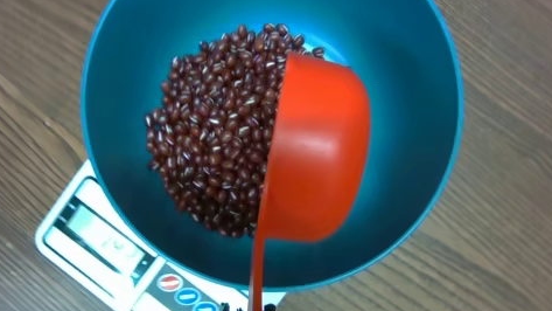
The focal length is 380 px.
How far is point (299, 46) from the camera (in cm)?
22.4
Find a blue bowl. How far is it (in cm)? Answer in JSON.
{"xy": [377, 26], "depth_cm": 19.7}
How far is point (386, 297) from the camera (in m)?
0.265
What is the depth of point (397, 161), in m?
0.201
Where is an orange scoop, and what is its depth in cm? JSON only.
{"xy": [322, 121], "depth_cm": 10.3}
